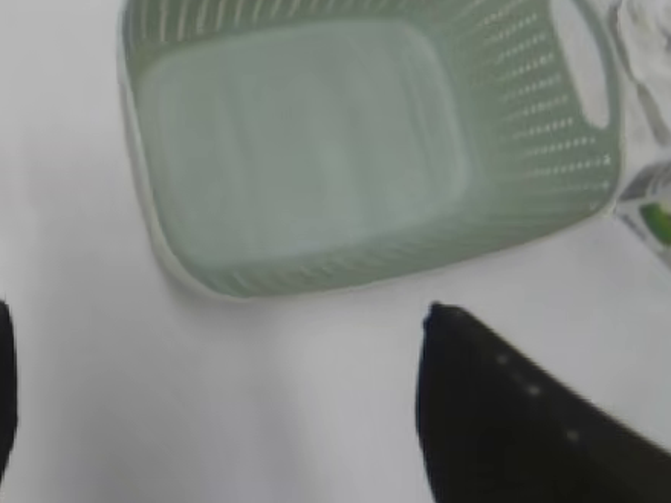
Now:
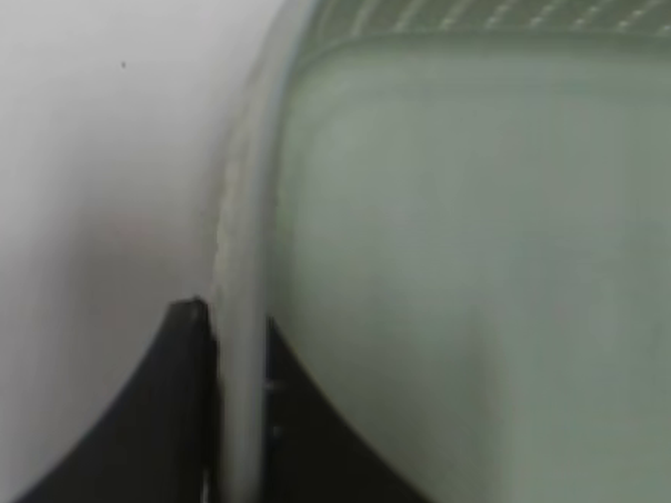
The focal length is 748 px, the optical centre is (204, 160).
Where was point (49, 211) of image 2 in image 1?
[68, 135]
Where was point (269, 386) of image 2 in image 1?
on the gripper
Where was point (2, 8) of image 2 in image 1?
[21, 20]
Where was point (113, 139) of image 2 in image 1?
[100, 87]
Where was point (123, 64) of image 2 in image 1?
[98, 42]
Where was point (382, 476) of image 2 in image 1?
on the gripper
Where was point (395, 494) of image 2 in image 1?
on the gripper
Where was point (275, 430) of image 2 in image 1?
on the gripper
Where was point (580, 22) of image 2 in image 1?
out of view
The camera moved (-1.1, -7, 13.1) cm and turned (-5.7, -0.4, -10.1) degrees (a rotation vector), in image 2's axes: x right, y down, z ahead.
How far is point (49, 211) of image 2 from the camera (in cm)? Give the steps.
In image 1: (68, 135)
Lens distortion: small
Without the rotation = (68, 135) rotated by (5.7, 0.4, 10.1) degrees = (85, 37)
Parallax in y = 37 - 211 = -174 px
Pixels from centre = 37 - 160 = -123 px
Depth = (focal length * move down - pixels from centre * move ahead) / parallax = (748 * (-7) - (-123) * 13.1) / (-174) = (-5236 - (-1611.3)) / (-174) = -3624.7 / (-174) = 20.8 cm
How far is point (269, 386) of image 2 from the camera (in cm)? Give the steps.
In image 1: it moves with the camera, so can't triangulate
Depth by eye: about 9.1 cm
